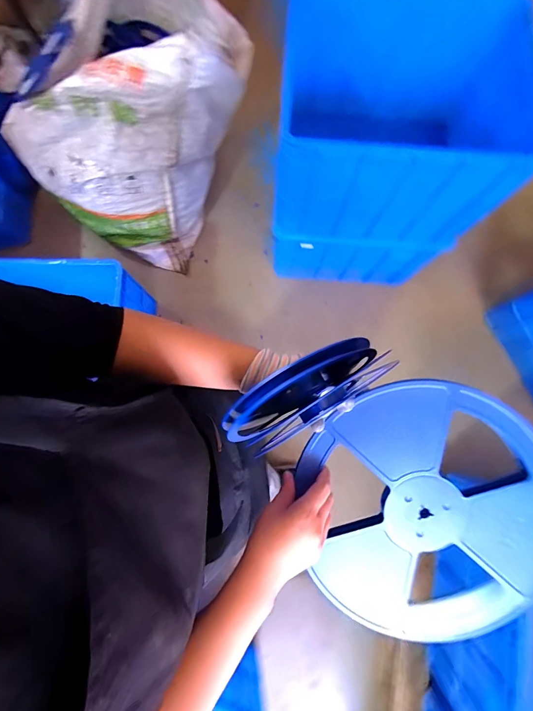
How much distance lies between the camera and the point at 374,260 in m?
1.143

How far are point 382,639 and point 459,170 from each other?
1402 mm

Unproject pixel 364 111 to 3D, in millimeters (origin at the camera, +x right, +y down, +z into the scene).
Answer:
(309, -772, 953)

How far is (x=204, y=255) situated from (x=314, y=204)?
2.276 feet

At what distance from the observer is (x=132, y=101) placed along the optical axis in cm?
93.3

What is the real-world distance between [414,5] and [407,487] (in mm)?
1065

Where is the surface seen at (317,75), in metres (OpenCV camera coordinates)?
(0.142, -0.780, 0.829)

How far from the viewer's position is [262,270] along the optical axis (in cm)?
145.8

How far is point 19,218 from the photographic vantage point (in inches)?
56.17

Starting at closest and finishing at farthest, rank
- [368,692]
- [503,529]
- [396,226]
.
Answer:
[503,529] → [396,226] → [368,692]

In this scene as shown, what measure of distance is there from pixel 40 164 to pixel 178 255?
55.8cm

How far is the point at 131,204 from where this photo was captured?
122.1cm

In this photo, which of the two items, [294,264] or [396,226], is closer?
[396,226]

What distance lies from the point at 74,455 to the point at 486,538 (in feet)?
1.552

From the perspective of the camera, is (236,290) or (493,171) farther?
(236,290)

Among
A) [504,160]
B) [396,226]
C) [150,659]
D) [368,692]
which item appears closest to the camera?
[150,659]

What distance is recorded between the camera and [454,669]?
38.54 inches

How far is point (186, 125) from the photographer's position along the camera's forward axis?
104.9 centimetres

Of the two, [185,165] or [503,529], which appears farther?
[185,165]

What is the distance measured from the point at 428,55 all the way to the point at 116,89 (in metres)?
0.887

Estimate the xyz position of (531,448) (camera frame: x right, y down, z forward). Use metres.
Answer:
(0.321, 0.108, 0.409)

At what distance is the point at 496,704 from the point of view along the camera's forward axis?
82.3 cm

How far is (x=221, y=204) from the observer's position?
1.392m
